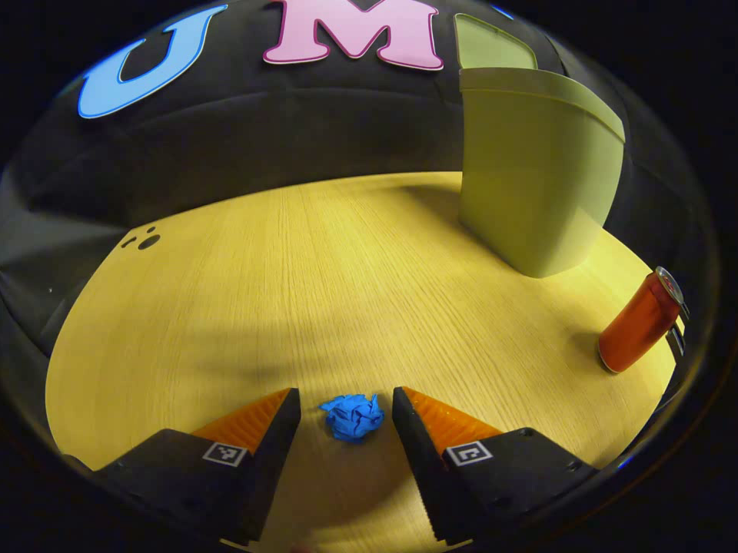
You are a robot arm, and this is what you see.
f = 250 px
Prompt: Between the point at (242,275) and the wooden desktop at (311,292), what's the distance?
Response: approx 90 millimetres

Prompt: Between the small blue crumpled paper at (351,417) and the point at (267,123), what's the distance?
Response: approx 492 millimetres

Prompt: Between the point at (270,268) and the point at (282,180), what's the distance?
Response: approx 298 millimetres

